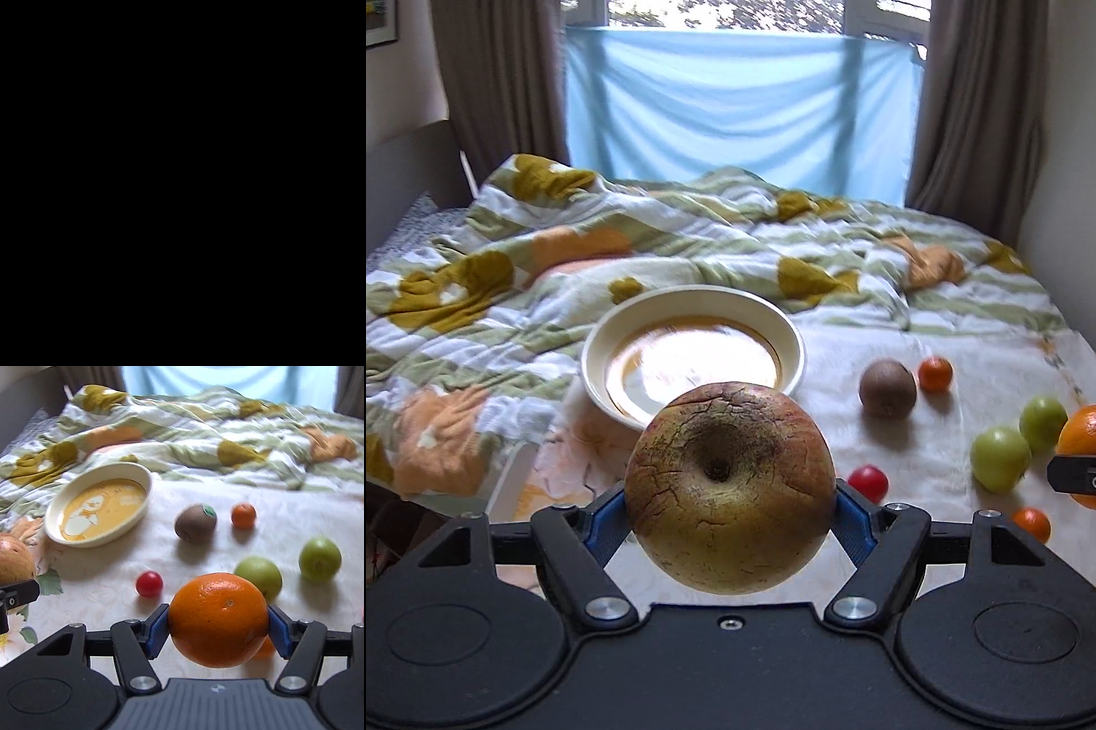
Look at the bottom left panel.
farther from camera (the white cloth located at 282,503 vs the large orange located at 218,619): white cloth
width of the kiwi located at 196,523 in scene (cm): 5.1
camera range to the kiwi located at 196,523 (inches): 12.4
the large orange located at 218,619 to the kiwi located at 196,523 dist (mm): 215
